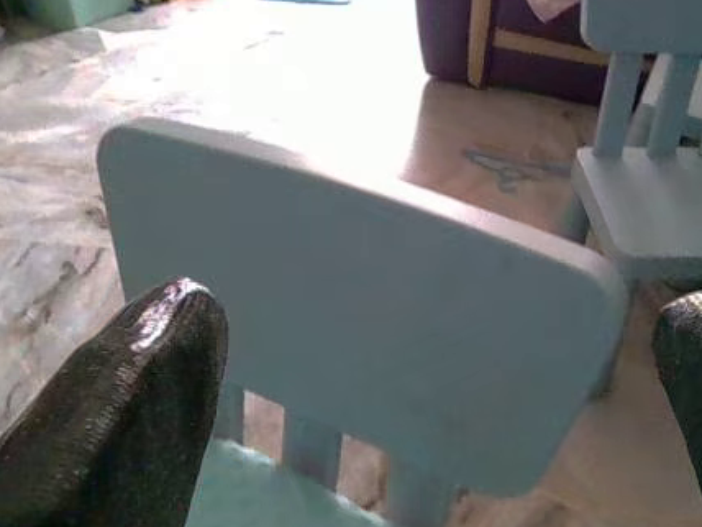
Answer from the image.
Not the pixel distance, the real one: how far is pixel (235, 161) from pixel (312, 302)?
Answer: 10.0 cm
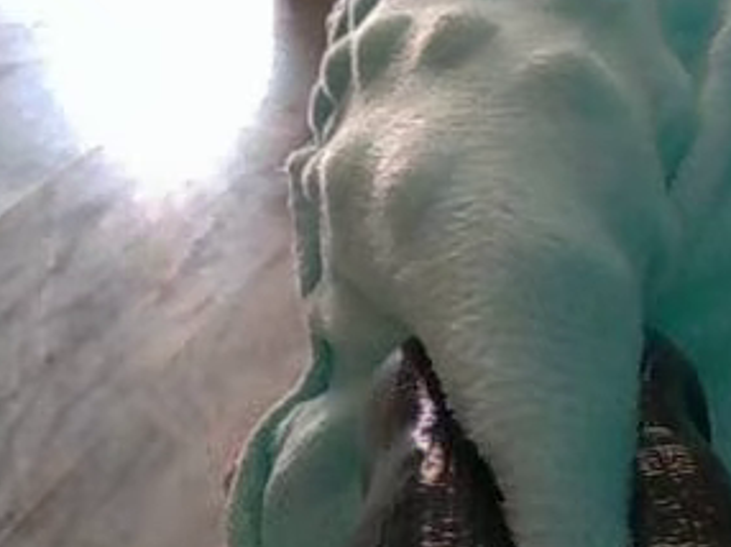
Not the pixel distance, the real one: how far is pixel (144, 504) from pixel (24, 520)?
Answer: 9.9 cm
